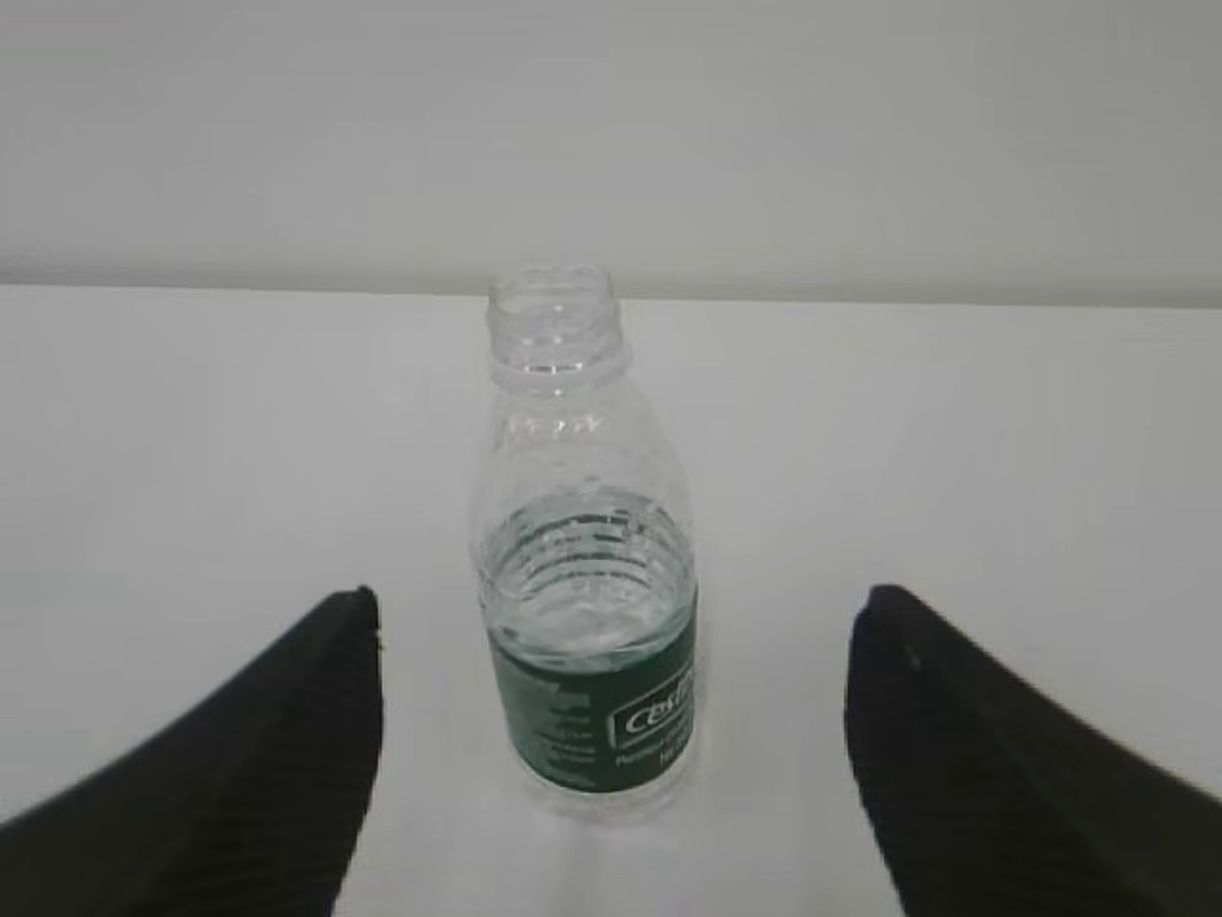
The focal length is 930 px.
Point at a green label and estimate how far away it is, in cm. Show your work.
Position in the image: (604, 730)
Edge pixels: (508, 723), (693, 695)
Size in pixels = √((693 − 508)² + (723 − 695)²) = 187 px
Actual size ≈ 5.5 cm
Depth = focal length × actual size ÷ size in pixels = 930 × 5.5 ÷ 187 = 27.4 cm
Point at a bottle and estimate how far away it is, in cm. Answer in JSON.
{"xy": [579, 514], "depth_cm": 23.8}
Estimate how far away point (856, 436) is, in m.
0.43
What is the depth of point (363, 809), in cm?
11.2
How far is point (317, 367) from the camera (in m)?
0.51
